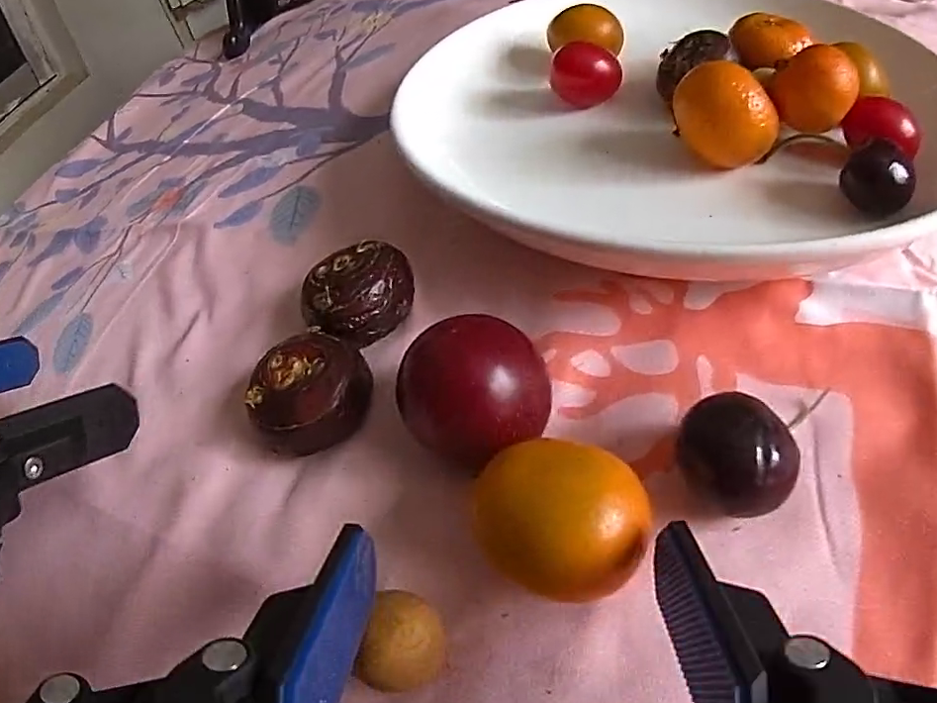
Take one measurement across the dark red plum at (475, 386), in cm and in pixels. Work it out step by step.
Real span ≈ 3.8 cm
Opposite edges: (406, 426), (537, 351)
Span in pixels = √((537 - 406)² + (426 - 351)²) = 151 px
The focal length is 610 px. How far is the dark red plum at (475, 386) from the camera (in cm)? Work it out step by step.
Depth = focal length · real span / span in pixels = 610 · 3.8 / 151 = 15.4 cm
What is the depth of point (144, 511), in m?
0.172
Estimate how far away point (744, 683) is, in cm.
7.0
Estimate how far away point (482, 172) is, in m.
0.231
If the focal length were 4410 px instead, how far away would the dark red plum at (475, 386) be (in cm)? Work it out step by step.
Depth = focal length · real span / span in pixels = 4410 · 3.8 / 151 = 111.0 cm
